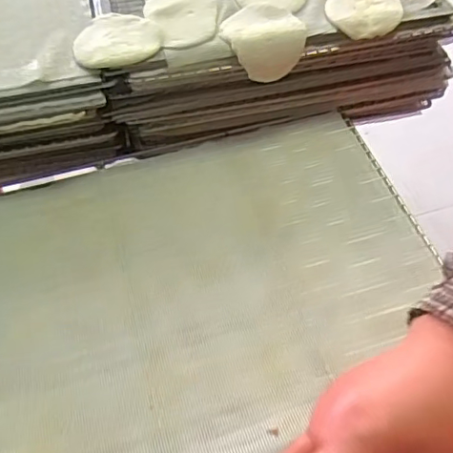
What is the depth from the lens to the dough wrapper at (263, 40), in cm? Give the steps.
Opposite edges: (241, 8), (287, 75)
Physical size parallel to the image plane ≈ 9.1 cm
Size in pixels = √((287 - 241)² + (75 - 8)²) = 81 px
Focal length ≈ 550 px
Depth = focal length · physical size / size in pixels = 550 · 9.1 / 81 = 61.8 cm
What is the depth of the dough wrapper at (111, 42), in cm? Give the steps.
Opposite edges: (72, 46), (162, 38)
Physical size parallel to the image plane ≈ 9.8 cm
Size in pixels = √((162 - 72)² + (46 - 38)²) = 90 px
Depth = focal length · physical size / size in pixels = 550 · 9.8 / 90 = 59.9 cm
